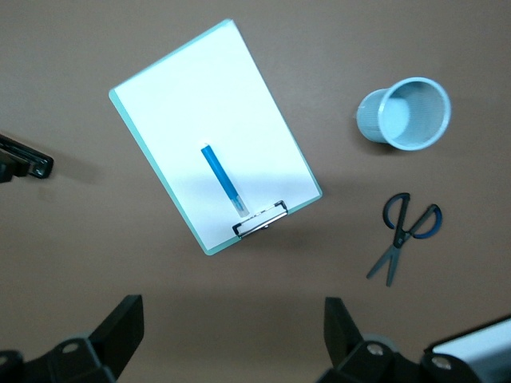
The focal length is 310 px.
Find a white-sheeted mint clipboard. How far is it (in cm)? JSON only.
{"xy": [204, 95], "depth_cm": 47.7}
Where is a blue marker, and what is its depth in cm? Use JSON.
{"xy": [208, 153], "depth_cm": 48.2}
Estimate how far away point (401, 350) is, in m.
0.552
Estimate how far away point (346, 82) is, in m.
0.470
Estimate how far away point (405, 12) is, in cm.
45.0
